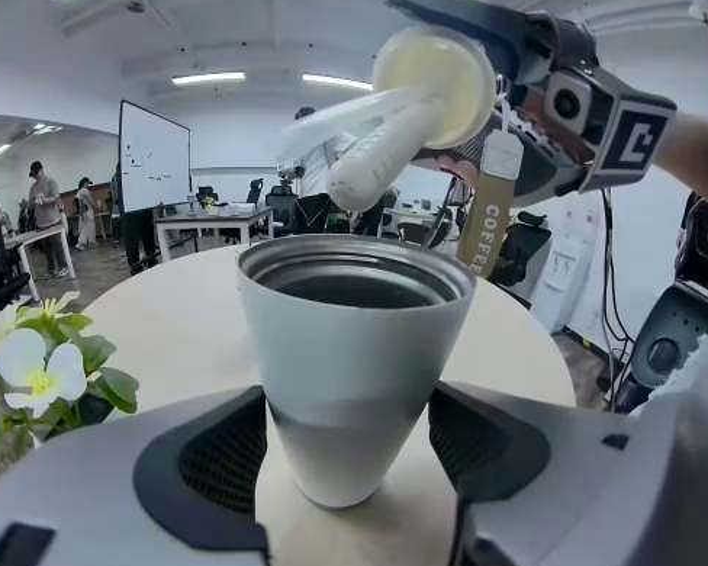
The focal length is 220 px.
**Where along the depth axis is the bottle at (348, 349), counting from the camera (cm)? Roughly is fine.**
about 5 cm

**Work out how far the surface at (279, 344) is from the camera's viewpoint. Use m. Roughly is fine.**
about 0.05 m

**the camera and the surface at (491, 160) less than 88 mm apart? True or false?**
false

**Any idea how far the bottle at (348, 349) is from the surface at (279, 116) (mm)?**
about 5118 mm

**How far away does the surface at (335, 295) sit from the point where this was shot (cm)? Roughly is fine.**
about 10 cm

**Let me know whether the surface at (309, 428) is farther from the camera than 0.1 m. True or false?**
false

